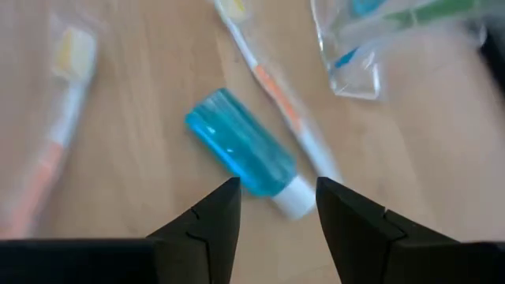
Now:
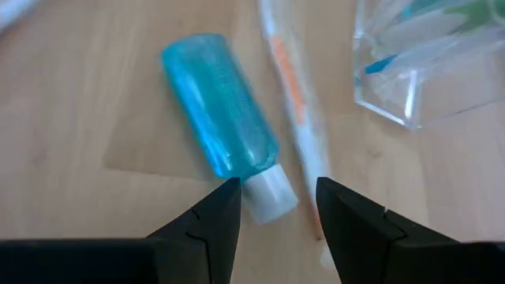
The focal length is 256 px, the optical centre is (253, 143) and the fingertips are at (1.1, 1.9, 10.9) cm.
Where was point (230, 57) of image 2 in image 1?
[233, 101]
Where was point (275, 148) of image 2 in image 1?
[291, 163]
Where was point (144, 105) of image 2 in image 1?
[183, 160]
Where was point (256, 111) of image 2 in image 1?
[269, 141]
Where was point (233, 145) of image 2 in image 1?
[259, 171]
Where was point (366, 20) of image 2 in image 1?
[324, 20]
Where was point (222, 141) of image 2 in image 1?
[250, 170]
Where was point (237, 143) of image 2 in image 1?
[262, 169]
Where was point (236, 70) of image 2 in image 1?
[242, 112]
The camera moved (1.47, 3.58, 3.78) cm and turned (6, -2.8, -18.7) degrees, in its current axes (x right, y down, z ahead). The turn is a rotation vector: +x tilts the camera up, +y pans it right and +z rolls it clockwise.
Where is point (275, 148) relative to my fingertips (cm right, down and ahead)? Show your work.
Match in image 1: (291, 163)
Lens distortion: small
Corrected for the turn = (291, 163) rotated by (-6, 2.8, 18.7) degrees = (291, 204)
Shift in y = 204 − 148 = 56 px
Pixels from centre = 204 − 143 = 61 px
Depth = (focal length × move down − pixels from centre × move ahead) / shift = (256 × 3.58 − 61 × 3.78) / 56 = (916.48 − 230.58) / 56 = 685.9 / 56 = 12.2 cm
Right of the camera = (x − centre x) × depth / focal length = (275 − 253) × 12.2 / 256 = 1.0 cm
Down from the camera = (y − centre y) × depth / focal length = (148 − 143) × 12.2 / 256 = 0.2 cm
From the fingertips = (right, down, depth) − fingertips = (1.0, 0.2, 12.2) − (1.1, 1.9, 10.9) = (-0.1, -1.7, 1.3) cm
If I closed now, would that point be between the fingertips? no
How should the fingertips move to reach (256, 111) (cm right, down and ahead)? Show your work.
Match in image 1: (269, 141)
Lens distortion: small
Corrected for the turn = (269, 141) rotated by (-6, 2.8, 18.7) degrees = (277, 175)
Shift in y = 175 − 111 = 64 px
Pixels from centre = 175 − 143 = 32 px
Depth = (focal length × move down − pixels from centre × move ahead) / shift = (256 × 3.58 − 32 × 3.78) / 64 = (916.48 − 120.96) / 64 = 795.52 / 64 = 12.4 cm
Right of the camera = (x − centre x) × depth / focal length = (256 − 253) × 12.4 / 256 = 0.1 cm
Down from the camera = (y − centre y) × depth / focal length = (111 − 143) × 12.4 / 256 = -1.6 cm
From the fingertips = (right, down, depth) − fingertips = (0.1, -1.6, 12.4) − (1.1, 1.9, 10.9) = (-1.0, -3.5, 1.5) cm
If I closed now, would that point be between the fingertips? no
